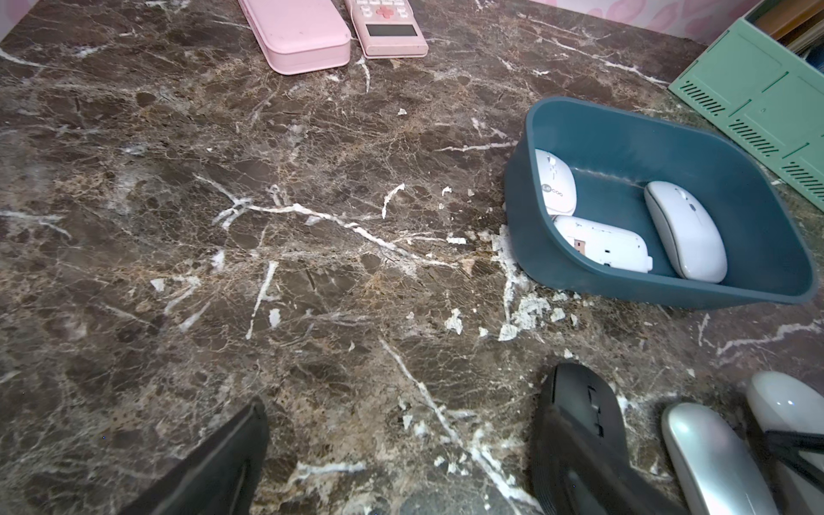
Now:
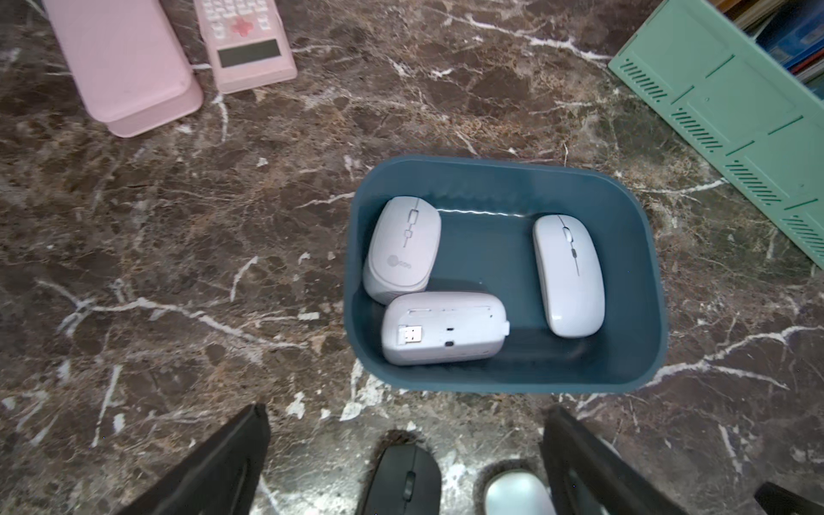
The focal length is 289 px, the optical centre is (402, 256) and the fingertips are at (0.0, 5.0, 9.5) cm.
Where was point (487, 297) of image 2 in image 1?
[630, 231]
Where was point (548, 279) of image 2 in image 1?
[675, 228]
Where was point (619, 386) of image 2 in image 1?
[784, 297]
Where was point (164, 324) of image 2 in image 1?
[319, 229]
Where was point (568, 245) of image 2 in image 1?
[685, 201]
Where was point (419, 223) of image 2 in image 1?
[558, 166]
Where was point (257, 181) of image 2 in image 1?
[399, 125]
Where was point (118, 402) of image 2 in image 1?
[274, 297]
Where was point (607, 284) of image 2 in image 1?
[725, 240]
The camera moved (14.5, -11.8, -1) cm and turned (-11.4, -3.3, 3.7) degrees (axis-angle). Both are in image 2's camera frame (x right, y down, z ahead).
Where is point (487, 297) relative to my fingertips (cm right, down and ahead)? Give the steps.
In image 1: (630, 231)
Lens distortion: small
With the camera's turn undone = (630, 231) rotated by (11.4, 3.3, -3.7) degrees = (665, 151)
Disparity in x = 665 − 487 = 178 px
Pixels from centre = 665 − 402 = 263 px
Depth = (focal length × move right − pixels from centre × move ahead) ÷ disparity = (289 × 14.5 − 263 × (-1)) ÷ 178 = (4190.5 − (-263)) ÷ 178 = 4453.5 ÷ 178 = 25.0 cm
Right of the camera ≈ 7.3 cm
Down from the camera ≈ 3.3 cm
Offset = (right, down, depth) − fingertips = (7.3, 3.3, 25.0) − (0.0, 5.0, 9.5) = (7.3, -1.7, 15.5) cm
Would the fingertips close on that exact spot? no
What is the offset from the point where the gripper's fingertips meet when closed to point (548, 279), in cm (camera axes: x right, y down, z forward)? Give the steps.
In image 1: (675, 228)
Lens distortion: small
With the camera's turn undone = (675, 228) rotated by (11.4, 3.3, -3.7) degrees = (718, 144)
Disparity in x = 718 − 548 = 170 px
Pixels from centre = 718 − 402 = 316 px
Depth = (focal length × move right − pixels from centre × move ahead) ÷ disparity = (289 × 14.5 − 316 × (-1)) ÷ 170 = (4190.5 − (-316)) ÷ 170 = 4506.5 ÷ 170 = 26.5 cm
Right of the camera ≈ 13.5 cm
Down from the camera ≈ 2.0 cm
Offset = (right, down, depth) − fingertips = (13.5, 2.0, 26.5) − (0.0, 5.0, 9.5) = (13.5, -3.0, 17.0) cm
Would the fingertips close on that exact spot? no
